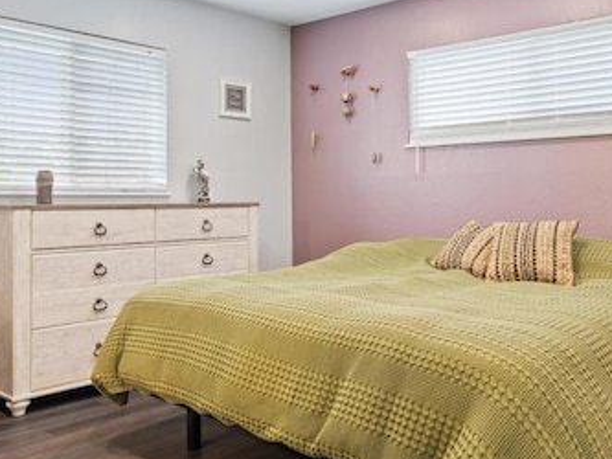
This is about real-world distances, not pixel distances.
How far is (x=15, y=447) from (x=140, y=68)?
2430mm

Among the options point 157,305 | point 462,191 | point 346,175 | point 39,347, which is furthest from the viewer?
point 346,175

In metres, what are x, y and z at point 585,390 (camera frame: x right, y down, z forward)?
(0.73, 0.42, 1.56)

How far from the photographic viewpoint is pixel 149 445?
2.88m

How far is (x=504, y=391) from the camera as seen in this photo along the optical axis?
1471 millimetres

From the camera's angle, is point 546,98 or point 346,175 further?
point 346,175

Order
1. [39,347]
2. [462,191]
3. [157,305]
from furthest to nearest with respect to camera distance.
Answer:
[462,191]
[39,347]
[157,305]

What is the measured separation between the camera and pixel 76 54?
12.9 feet

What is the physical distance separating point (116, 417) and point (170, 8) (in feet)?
8.86

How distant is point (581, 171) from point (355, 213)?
1.75 meters

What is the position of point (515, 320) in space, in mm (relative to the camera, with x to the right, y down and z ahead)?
(647, 279, 1855)

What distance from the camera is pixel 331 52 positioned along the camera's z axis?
4763 mm

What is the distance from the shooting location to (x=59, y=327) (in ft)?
11.3

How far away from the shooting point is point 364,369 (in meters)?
1.77

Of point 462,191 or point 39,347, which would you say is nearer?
point 39,347

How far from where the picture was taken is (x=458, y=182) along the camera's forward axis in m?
4.01

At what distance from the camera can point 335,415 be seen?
1804mm

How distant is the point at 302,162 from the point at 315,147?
193 millimetres

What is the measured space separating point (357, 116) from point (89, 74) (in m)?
1.86

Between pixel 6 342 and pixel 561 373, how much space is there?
284cm

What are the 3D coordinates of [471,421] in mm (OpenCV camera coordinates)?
(405, 464, 1490)

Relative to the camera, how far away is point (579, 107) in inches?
135

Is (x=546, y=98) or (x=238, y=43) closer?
(x=546, y=98)
